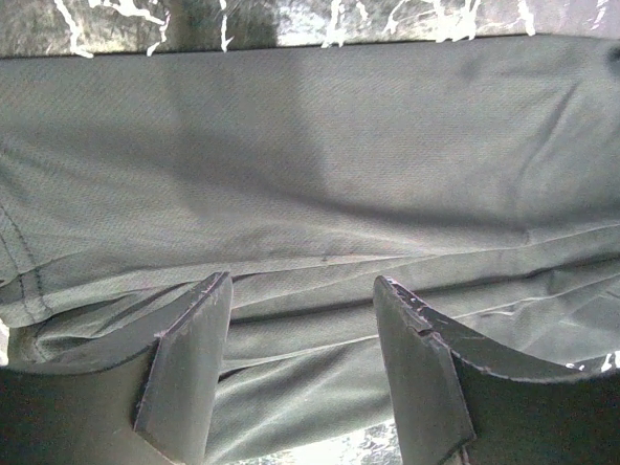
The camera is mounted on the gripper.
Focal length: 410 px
(1) Can you tell if the point at (428, 136) is closer to the camera than the point at (27, 28)?
Solution: Nope.
(2) How far is the point at (132, 345) from where the picture was taken?
Solution: About 8.1cm.
(3) Which is closer to the camera if you compare the point at (544, 146) and the point at (419, 434)?
Solution: The point at (419, 434).
(4) depth of the point at (129, 234)
Solution: About 18.6cm.
(5) In three-dimensional space, how far apart are the point at (428, 136) and the point at (27, 28)?
Solution: About 16.7cm.
(6) Straight-line distance, the point at (129, 234) to the point at (132, 345)?
Solution: About 11.7cm.
(7) What is the depth value of the point at (199, 448)?
Solution: About 11.2cm.
